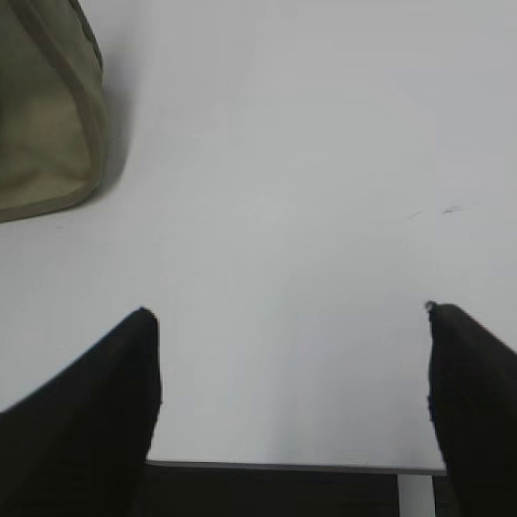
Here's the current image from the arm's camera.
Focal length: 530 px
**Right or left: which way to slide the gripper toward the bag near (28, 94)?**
Left, that's it.

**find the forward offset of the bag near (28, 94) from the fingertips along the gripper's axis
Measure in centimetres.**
Roughly 27.6 cm ahead of the tips.

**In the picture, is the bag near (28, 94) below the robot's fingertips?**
No.

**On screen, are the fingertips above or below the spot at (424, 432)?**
The fingertips appear above the spot at (424, 432) in the photo.

